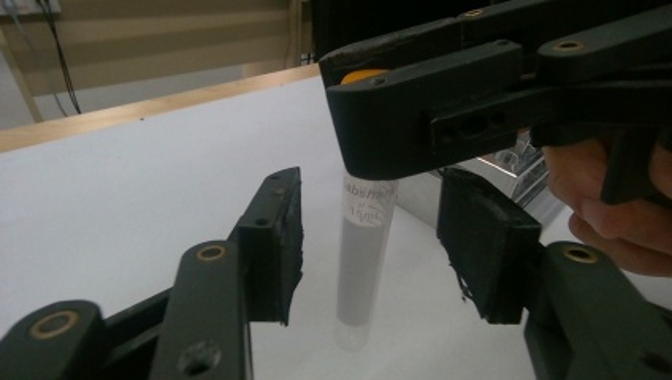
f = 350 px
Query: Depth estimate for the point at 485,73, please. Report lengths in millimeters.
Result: Roughly 70 millimeters from the viewpoint.
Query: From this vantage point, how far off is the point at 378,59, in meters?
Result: Roughly 0.093 meters.
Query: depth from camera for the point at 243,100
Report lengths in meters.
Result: Looks like 0.457 meters.
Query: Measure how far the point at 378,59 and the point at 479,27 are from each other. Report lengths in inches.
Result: They're about 1.5 inches apart.
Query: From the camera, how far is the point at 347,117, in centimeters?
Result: The camera is 7.3 centimeters from the point at 347,117.
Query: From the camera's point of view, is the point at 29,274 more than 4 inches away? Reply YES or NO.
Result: YES
